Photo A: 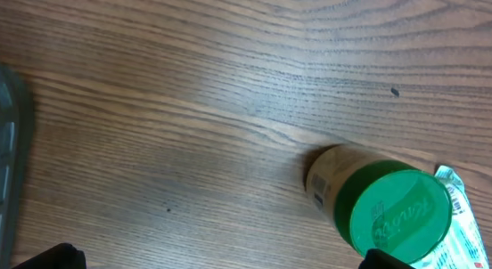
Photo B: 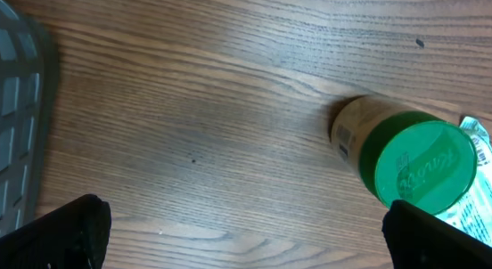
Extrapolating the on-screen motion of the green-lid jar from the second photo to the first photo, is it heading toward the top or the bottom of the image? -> the bottom
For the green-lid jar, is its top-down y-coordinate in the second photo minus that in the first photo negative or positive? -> negative
